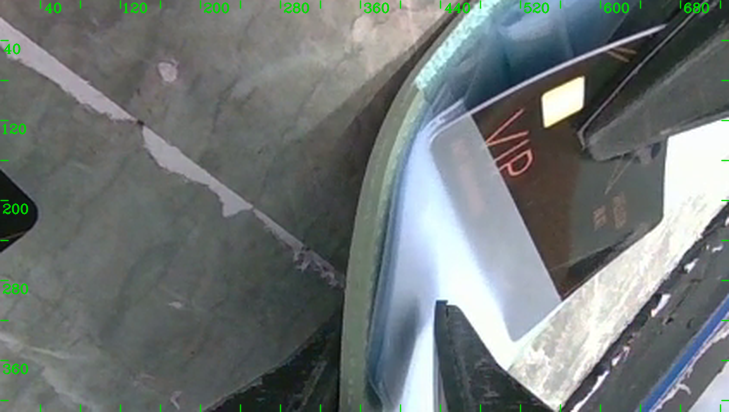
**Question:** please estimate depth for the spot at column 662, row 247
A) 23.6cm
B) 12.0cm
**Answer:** A

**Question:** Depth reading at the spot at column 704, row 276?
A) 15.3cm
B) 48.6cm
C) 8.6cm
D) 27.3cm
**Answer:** D

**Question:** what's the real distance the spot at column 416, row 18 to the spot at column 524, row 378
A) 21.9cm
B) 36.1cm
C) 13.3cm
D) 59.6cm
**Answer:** C

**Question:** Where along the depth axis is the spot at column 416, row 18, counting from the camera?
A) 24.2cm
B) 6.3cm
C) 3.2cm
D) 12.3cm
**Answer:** D

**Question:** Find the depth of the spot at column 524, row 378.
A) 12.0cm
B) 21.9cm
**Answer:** B

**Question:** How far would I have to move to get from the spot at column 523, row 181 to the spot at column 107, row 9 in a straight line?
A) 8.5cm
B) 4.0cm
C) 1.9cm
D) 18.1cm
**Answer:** A

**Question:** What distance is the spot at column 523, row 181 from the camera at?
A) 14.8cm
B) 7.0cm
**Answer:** A

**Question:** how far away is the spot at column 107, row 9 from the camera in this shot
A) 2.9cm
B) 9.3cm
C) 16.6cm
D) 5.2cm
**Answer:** B

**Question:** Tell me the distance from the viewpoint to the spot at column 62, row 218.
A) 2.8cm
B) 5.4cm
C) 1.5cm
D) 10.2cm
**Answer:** D

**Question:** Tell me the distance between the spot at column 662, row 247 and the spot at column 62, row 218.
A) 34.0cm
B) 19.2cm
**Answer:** B

